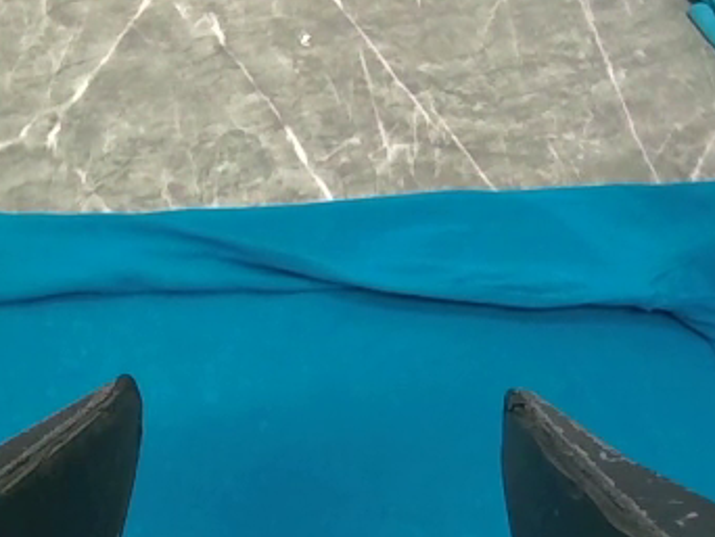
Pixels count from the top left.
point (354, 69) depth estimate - 56.9 centimetres.
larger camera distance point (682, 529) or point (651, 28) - Point (651, 28).
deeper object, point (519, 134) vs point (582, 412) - Point (519, 134).
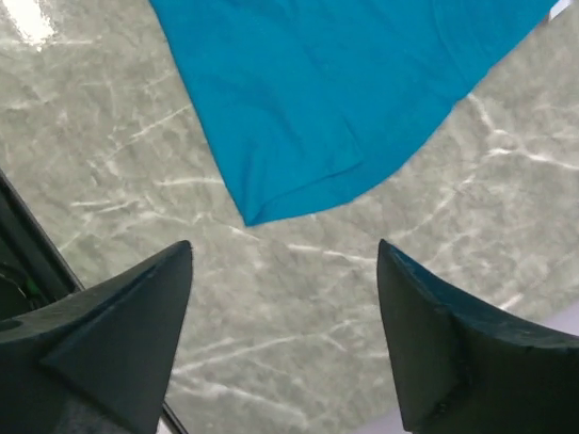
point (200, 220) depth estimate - 29.5 centimetres.
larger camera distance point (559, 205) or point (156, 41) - Point (559, 205).
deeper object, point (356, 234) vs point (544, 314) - Point (544, 314).
